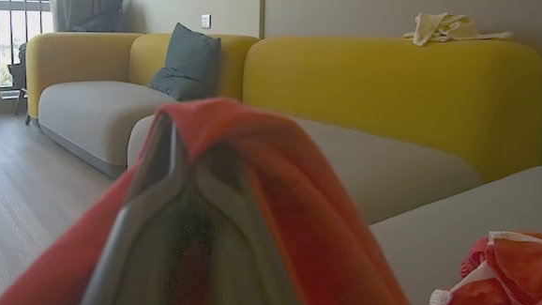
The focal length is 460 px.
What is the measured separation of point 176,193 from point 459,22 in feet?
4.847

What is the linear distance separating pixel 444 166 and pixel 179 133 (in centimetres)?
118.6

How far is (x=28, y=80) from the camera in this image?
8.060 ft

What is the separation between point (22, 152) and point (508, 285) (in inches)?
86.14

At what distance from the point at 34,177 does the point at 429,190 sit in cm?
152.8

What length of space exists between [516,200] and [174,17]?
7.237 ft

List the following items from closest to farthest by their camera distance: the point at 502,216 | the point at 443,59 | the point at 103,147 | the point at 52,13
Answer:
1. the point at 502,216
2. the point at 443,59
3. the point at 103,147
4. the point at 52,13

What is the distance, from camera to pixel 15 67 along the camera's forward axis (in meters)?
2.695

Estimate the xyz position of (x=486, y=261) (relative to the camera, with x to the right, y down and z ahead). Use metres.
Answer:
(0.230, 0.114, 0.559)

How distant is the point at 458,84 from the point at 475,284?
33.32 inches

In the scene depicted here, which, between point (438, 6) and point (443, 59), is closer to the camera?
point (443, 59)

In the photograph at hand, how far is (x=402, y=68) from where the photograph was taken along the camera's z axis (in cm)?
137.8

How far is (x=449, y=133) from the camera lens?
1.294m

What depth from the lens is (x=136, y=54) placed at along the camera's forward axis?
2.485m

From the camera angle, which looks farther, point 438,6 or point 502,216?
point 438,6

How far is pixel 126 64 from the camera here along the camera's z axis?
2.530m

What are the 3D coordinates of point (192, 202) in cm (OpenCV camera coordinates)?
(-1.3, 0.8, 7.8)

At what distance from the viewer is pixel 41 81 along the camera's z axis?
2.379 metres

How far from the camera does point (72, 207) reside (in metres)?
1.617

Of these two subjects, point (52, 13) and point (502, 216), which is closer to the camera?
point (502, 216)

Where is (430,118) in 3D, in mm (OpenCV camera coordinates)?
(430, -98, 1327)

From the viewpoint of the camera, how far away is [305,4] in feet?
6.198

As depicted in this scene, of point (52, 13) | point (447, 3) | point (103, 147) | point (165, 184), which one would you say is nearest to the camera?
point (165, 184)
